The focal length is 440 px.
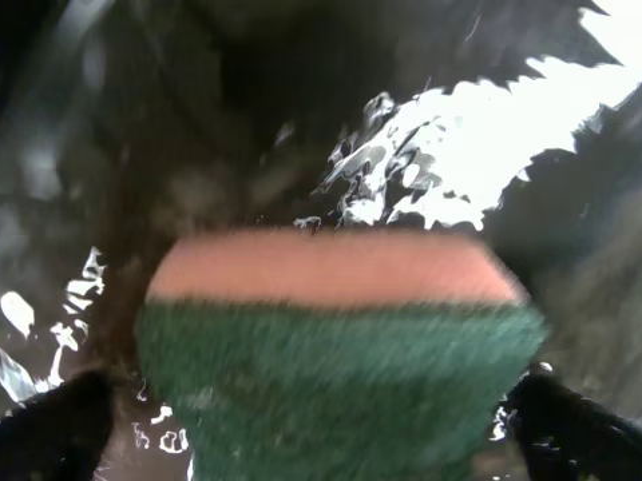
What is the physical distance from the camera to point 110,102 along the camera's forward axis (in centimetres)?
7.6

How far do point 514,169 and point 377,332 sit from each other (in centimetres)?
3.9

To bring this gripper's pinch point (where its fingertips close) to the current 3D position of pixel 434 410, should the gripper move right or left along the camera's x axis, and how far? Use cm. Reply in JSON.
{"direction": "right", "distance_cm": 2.3}

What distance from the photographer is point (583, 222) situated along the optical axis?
3.26 inches

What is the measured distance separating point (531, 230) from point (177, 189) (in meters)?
0.068

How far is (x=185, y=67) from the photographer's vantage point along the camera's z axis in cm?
7.4

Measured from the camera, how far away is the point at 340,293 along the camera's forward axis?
7.2cm

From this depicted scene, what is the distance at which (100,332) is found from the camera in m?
0.091

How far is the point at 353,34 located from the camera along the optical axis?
72 mm

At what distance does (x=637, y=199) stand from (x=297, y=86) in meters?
0.066

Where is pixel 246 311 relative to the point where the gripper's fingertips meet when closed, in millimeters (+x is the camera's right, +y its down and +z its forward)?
(-10, -22, -25)

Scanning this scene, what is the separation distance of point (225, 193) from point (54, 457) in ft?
0.185

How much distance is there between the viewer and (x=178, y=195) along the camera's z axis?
0.081m

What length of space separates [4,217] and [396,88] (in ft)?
0.255

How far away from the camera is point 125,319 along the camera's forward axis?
0.090 metres

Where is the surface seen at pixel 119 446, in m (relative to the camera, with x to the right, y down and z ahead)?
(-0.047, 0.049, 0.100)

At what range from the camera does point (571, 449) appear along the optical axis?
7.6 cm

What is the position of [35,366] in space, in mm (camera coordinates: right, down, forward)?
(-63, 28, 93)

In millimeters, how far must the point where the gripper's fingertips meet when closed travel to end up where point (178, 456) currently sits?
36

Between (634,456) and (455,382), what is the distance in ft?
0.085

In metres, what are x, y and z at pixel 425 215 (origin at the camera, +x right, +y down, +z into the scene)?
(0.020, -0.005, 0.082)
